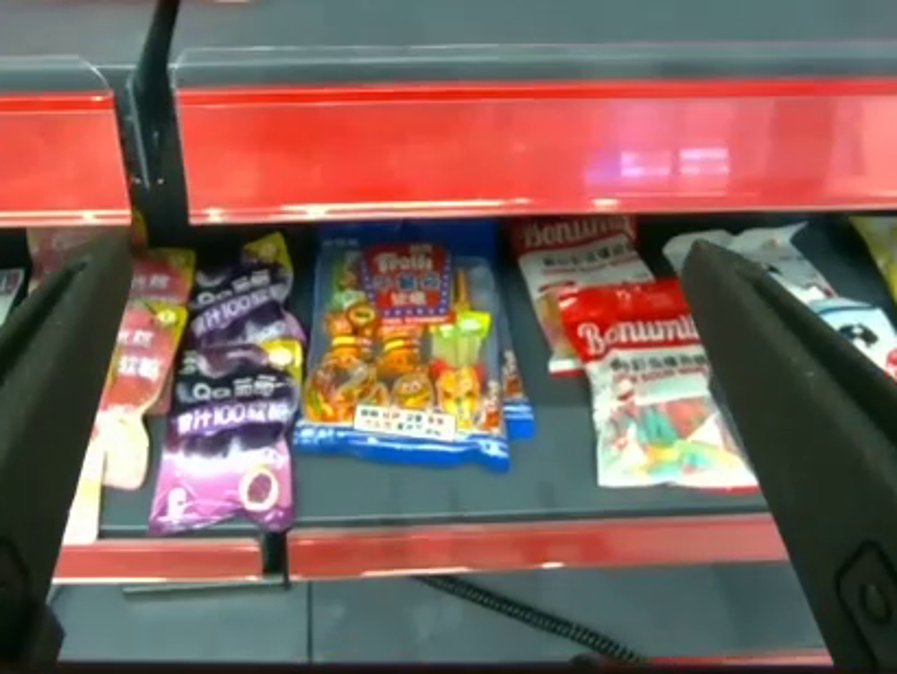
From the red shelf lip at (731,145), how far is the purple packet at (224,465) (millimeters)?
395 millimeters

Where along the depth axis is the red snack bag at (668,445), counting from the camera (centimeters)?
50.9 centimeters

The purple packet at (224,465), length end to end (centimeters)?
13.2 centimeters

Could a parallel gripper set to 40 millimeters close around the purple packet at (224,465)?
No

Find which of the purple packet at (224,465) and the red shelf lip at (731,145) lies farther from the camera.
The purple packet

